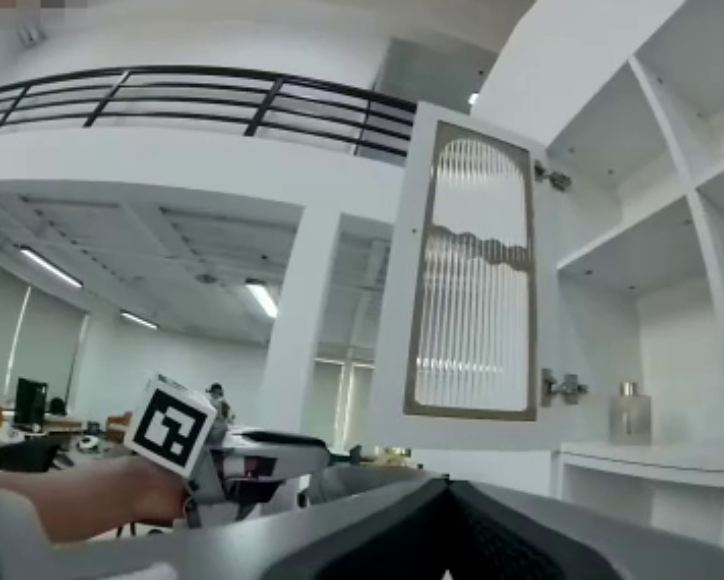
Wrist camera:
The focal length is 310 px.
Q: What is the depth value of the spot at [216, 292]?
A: 370.8 centimetres.
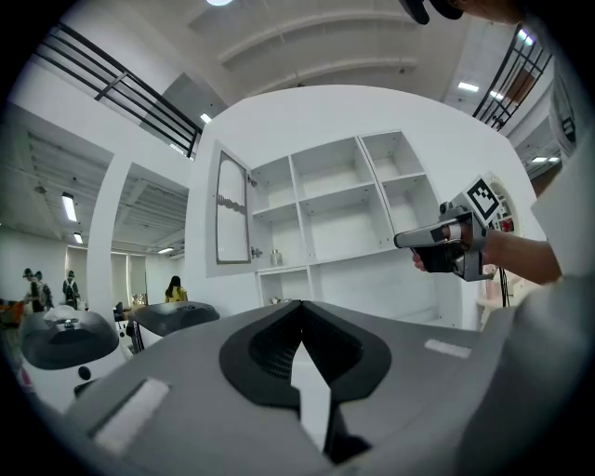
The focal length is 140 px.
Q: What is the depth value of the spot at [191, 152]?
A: 154.0 centimetres.
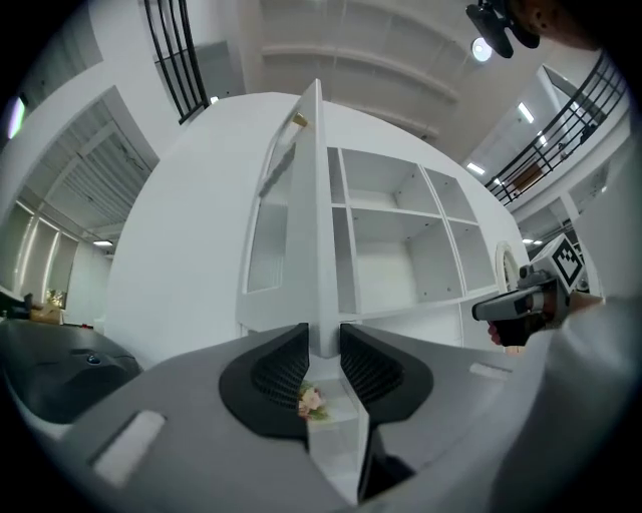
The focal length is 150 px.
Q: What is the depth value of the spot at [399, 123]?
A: 298.2 centimetres.
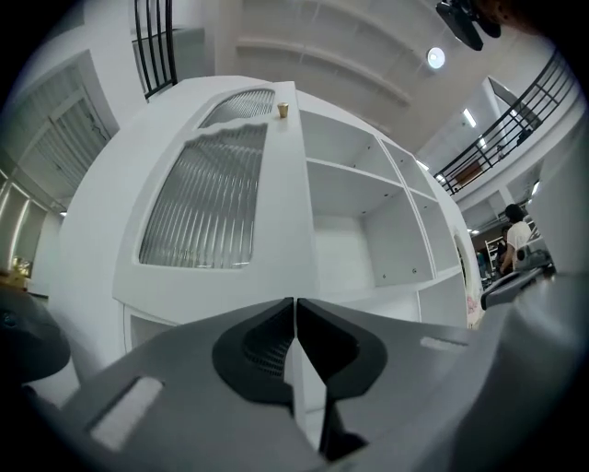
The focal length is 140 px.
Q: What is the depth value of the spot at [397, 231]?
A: 41.8 centimetres.
